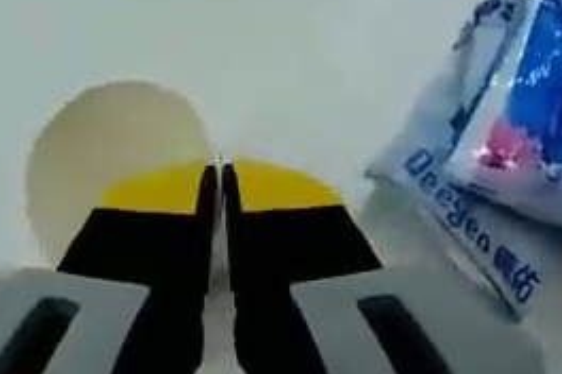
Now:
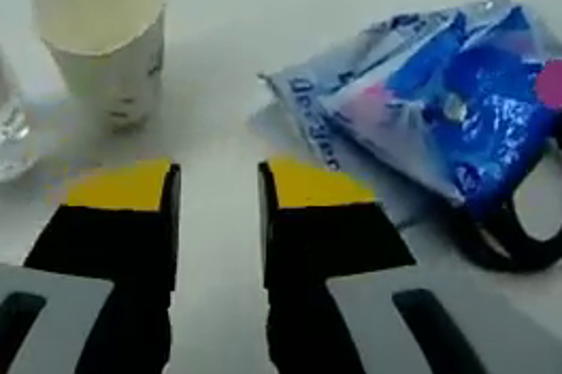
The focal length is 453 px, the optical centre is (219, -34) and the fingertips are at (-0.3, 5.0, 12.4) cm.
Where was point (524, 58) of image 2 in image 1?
out of view
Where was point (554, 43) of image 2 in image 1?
out of view
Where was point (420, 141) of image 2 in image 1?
out of view
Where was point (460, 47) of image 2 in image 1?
out of view
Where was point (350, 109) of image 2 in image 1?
[489, 175]
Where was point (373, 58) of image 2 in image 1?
[476, 78]
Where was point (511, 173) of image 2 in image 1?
out of view
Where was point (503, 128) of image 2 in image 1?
out of view
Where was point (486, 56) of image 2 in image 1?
out of view
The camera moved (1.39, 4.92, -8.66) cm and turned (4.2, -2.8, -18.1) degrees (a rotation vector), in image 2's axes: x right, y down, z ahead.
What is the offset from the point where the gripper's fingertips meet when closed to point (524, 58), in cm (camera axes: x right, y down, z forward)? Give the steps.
Match in image 1: out of view, so can't triangulate
Depth ~ 22.5 cm
Right of the camera ~ 18.5 cm
Down from the camera ~ 5.6 cm
Offset = (right, down, depth) - fingertips = (18.5, 5.6, 22.5) - (-0.3, 5.0, 12.4) = (18.8, 0.6, 10.1) cm
Between the fingers? no
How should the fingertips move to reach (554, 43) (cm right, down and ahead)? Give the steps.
Match in image 1: out of view, so can't triangulate
Depth ~ 23.0 cm
Right of the camera ~ 21.6 cm
Down from the camera ~ 5.0 cm
Offset = (right, down, depth) - fingertips = (21.6, 5.0, 23.0) - (-0.3, 5.0, 12.4) = (21.9, 0.0, 10.6) cm
Between the fingers? no
